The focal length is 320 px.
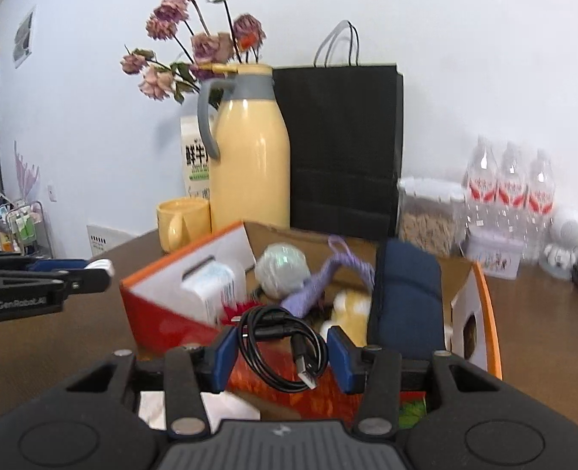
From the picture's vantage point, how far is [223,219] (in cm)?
52.1

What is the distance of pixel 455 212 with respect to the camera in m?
0.465

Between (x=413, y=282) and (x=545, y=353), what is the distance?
0.216m

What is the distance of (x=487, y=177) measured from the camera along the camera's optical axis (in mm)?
500

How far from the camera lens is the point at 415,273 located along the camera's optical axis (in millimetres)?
275

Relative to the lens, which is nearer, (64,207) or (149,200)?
(149,200)

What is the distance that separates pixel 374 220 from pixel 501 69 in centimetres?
41.0

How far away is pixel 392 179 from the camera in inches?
20.36

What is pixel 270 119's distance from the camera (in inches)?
18.97

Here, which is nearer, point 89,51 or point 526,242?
point 526,242

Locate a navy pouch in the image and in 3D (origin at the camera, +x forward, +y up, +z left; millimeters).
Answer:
(405, 304), at (243, -56, -95)

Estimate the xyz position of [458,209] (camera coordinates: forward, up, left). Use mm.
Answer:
(462, 45, -273)

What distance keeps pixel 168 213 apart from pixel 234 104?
0.678ft

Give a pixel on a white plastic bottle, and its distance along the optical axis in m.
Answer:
[214,287], 0.301 m

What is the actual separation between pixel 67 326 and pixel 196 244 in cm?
20.0

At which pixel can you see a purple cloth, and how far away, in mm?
(319,283), 286 mm

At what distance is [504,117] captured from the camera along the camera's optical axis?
19.02 inches

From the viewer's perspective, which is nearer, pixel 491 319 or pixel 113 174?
pixel 491 319

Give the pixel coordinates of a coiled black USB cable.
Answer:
(281, 345)

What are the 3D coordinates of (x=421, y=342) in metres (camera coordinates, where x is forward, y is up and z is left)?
(0.221, -0.081, -0.103)

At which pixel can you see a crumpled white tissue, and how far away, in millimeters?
(154, 409), 204 millimeters

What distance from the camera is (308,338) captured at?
0.440 feet
